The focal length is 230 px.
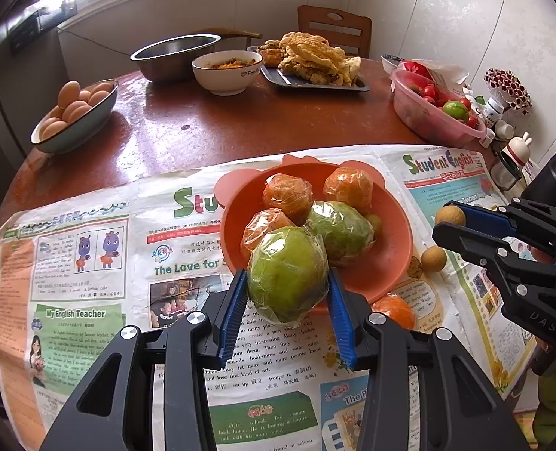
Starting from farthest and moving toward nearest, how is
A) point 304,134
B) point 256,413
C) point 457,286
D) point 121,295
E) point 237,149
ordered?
point 304,134
point 237,149
point 457,286
point 121,295
point 256,413

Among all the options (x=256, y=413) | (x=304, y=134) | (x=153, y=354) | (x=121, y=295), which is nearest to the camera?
(x=153, y=354)

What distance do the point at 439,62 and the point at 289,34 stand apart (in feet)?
1.079

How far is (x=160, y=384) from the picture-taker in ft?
0.388

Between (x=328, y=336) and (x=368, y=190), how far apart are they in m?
0.121

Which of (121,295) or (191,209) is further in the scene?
(191,209)

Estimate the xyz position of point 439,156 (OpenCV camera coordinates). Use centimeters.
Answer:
(24.3, -10.3, 27.6)

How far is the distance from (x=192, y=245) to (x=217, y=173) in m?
0.080

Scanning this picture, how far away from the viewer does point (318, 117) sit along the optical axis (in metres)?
0.308

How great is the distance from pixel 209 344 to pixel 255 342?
0.284 feet

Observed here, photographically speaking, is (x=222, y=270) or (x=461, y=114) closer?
(x=222, y=270)

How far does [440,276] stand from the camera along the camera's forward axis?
183 mm

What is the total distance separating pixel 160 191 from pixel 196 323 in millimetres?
166

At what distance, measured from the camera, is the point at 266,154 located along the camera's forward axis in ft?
0.824

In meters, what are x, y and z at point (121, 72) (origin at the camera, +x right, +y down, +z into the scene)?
(-0.767, -0.729, 0.734)

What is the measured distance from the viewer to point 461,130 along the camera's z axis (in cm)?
24.4

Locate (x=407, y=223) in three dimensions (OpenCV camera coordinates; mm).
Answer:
(113, -1, 180)

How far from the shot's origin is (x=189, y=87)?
0.343 metres

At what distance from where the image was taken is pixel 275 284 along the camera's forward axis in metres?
0.100

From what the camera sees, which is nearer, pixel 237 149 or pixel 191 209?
pixel 191 209

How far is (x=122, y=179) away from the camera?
0.216m

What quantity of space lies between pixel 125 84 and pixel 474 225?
63.7cm

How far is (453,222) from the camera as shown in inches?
4.62
